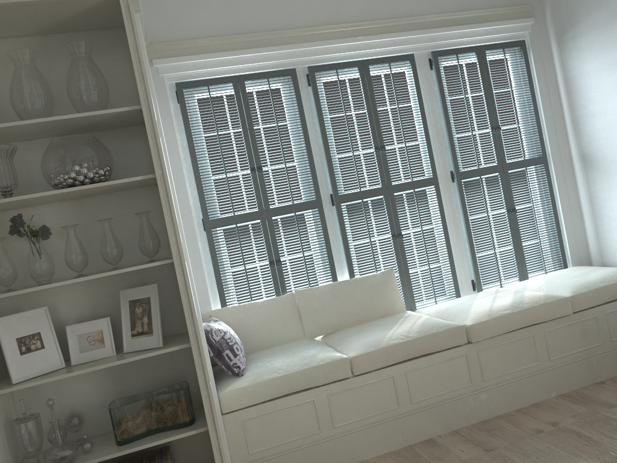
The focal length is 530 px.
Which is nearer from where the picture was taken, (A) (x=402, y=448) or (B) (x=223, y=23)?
(A) (x=402, y=448)

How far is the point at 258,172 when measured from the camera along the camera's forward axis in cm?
377

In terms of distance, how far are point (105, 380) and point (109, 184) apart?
3.37 feet

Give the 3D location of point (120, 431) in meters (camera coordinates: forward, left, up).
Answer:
(2.51, 0.88, -0.94)

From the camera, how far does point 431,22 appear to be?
4179 millimetres

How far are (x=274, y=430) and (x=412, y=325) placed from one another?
1.09 metres

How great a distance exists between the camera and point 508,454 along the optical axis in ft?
9.42

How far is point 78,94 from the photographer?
2511 mm

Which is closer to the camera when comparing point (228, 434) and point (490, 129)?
point (228, 434)

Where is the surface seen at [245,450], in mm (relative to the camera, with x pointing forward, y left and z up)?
(2961, 349, -1214)

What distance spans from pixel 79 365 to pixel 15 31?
1.65m

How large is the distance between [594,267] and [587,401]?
1.21 meters

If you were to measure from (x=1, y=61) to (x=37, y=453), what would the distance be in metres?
1.89

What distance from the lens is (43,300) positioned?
2.67 metres

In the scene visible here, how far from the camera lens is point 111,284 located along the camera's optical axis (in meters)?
2.76

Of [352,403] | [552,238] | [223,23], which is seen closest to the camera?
[352,403]

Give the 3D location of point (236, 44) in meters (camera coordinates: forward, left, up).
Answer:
(3.78, 0.51, 1.32)

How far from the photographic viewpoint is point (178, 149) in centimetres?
366

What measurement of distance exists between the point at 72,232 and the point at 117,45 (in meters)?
1.02

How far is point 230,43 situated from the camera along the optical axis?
376cm

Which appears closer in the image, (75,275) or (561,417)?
(75,275)

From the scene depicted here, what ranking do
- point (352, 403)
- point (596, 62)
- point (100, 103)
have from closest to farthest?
1. point (100, 103)
2. point (352, 403)
3. point (596, 62)

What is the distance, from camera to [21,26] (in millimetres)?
2576
